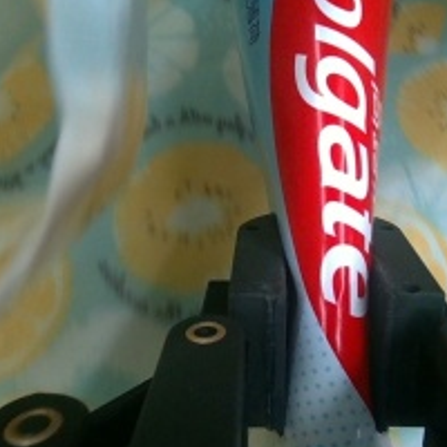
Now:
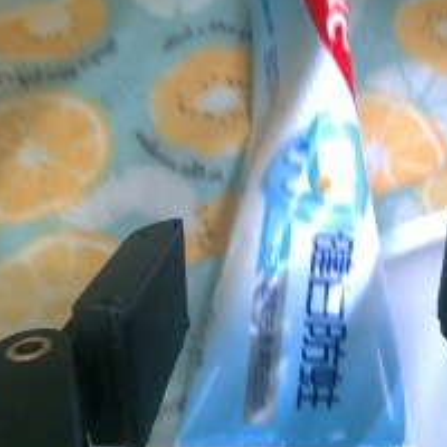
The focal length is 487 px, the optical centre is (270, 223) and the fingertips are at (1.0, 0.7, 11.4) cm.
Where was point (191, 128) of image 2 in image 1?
[162, 254]
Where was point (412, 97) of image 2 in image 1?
[420, 207]
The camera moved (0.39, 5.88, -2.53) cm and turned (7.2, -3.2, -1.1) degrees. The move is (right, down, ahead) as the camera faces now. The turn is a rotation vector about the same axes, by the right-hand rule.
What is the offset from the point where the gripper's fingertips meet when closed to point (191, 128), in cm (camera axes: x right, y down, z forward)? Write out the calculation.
Match in image 1: (162, 254)
Lens distortion: small
With the camera's turn undone = (162, 254) rotated by (-7.2, 3.2, 1.1) degrees = (188, 314)
Parallax in y = 314 - 128 = 186 px
Pixels from centre = 314 - 223 = 91 px
Depth = (focal length * move down - pixels from centre * move ahead) / parallax = (487 * 5.88 - 91 * (-2.53)) / 186 = (2863.56 - (-230.23)) / 186 = 3093.79 / 186 = 16.6 cm
Right of the camera = (x - centre x) * depth / focal length = (191 - 270) * 16.6 / 487 = -2.7 cm
Down from the camera = (y - centre y) * depth / focal length = (128 - 223) * 16.6 / 487 = -3.2 cm
From the fingertips = (right, down, depth) - fingertips = (-2.7, -3.2, 16.6) - (1.0, 0.7, 11.4) = (-3.7, -3.9, 5.2) cm
Between the fingers? no
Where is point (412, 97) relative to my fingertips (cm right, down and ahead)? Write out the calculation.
Match in image 1: (420, 207)
Lens distortion: small
With the camera's turn undone = (420, 207) rotated by (-7.2, 3.2, 1.1) degrees = (451, 272)
Parallax in y = 272 - 97 = 175 px
Pixels from centre = 272 - 223 = 49 px
Depth = (focal length * move down - pixels from centre * move ahead) / parallax = (487 * 5.88 - 49 * (-2.53)) / 175 = (2863.56 - (-123.97)) / 175 = 2987.53 / 175 = 17.1 cm
Right of the camera = (x - centre x) * depth / focal length = (412 - 270) * 17.1 / 487 = 5.0 cm
Down from the camera = (y - centre y) * depth / focal length = (97 - 223) * 17.1 / 487 = -4.4 cm
From the fingertips = (right, down, depth) - fingertips = (5.0, -4.4, 17.1) - (1.0, 0.7, 11.4) = (4.0, -5.1, 5.7) cm
Between the fingers? no
